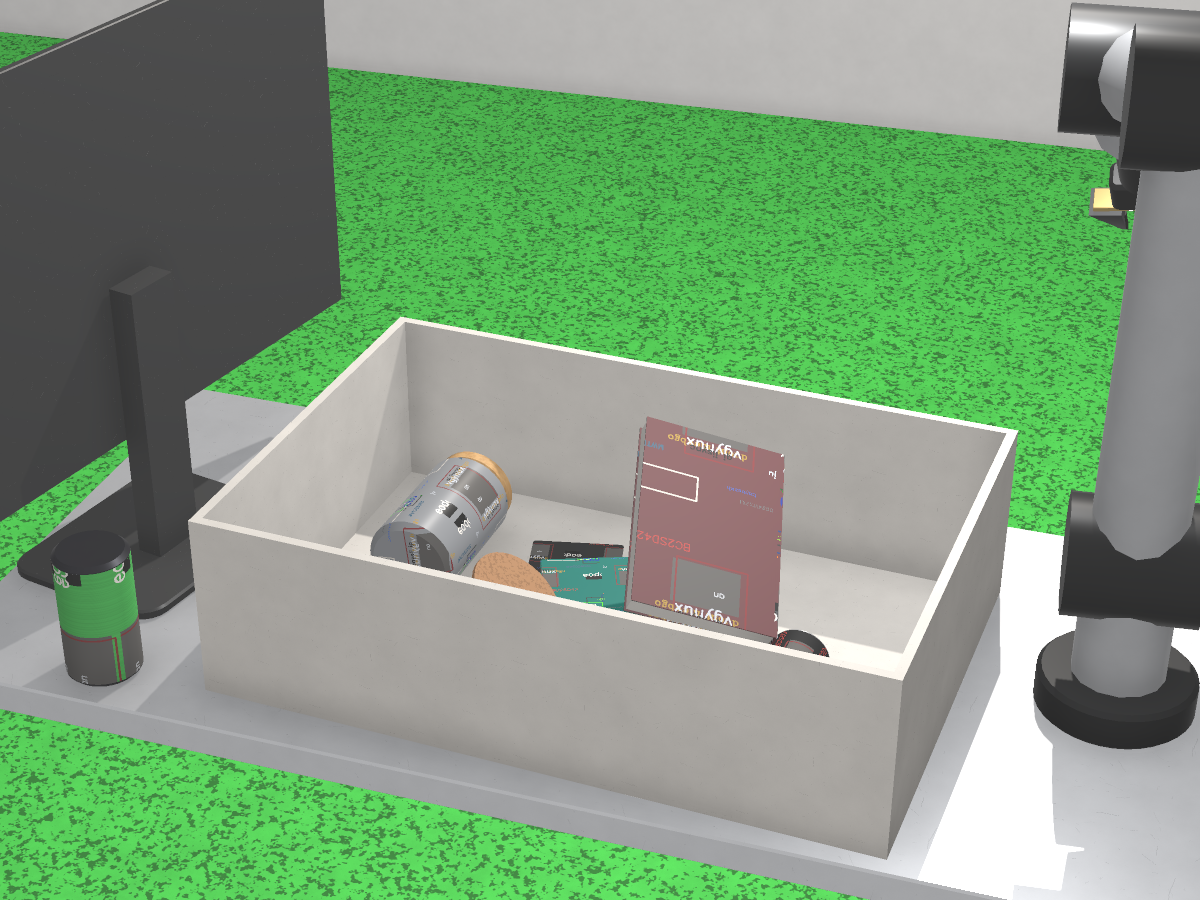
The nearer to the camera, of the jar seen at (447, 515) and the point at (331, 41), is the jar seen at (447, 515).
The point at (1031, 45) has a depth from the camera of 5.09 metres.
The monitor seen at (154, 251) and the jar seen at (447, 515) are 0.35 metres apart.
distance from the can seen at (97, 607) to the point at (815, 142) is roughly 3.55 metres
